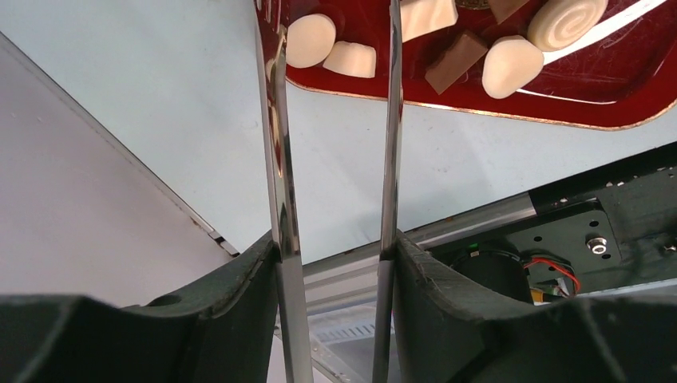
**How far does the glossy red tray at [605, 89] lie from the point of view of this shot? Roughly is fine. Answer in a sentence.**
The glossy red tray at [605, 89] lies at roughly 21 cm from the camera.

**Is the width of the chocolate at [466, 51] above 3 cm? (Y/N)**
N

